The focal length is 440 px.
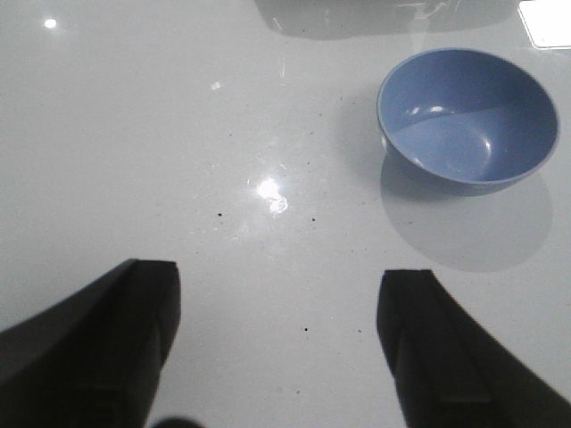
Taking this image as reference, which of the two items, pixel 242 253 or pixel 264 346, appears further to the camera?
pixel 242 253

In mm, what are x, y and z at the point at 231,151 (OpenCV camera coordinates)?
(-50, -39, 397)

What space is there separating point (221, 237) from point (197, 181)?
60 millimetres

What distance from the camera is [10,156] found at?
0.405m

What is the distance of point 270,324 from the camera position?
0.317 metres

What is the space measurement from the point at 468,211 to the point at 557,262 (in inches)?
2.80

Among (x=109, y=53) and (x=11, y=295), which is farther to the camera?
(x=109, y=53)

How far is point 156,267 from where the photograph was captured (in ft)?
0.355

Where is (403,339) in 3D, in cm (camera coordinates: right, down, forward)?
(2.4, 3.0, 9.0)

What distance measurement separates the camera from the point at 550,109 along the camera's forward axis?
1.103 ft

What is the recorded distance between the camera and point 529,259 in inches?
13.09

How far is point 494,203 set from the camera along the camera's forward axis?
358 mm

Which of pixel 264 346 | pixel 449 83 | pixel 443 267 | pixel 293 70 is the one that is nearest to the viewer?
pixel 264 346

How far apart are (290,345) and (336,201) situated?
0.122 metres

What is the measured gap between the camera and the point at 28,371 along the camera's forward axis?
0.067m

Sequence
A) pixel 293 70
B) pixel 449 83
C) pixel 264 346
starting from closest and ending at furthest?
pixel 264 346 → pixel 449 83 → pixel 293 70

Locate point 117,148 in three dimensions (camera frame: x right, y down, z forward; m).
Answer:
(-0.155, -0.042, 0.405)

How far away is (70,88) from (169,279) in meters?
0.411

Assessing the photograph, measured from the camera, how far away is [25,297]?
33.5 centimetres

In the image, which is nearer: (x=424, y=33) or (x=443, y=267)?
(x=443, y=267)

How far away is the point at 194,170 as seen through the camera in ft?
1.272

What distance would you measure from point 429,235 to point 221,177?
0.180 metres

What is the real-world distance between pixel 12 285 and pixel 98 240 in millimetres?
70
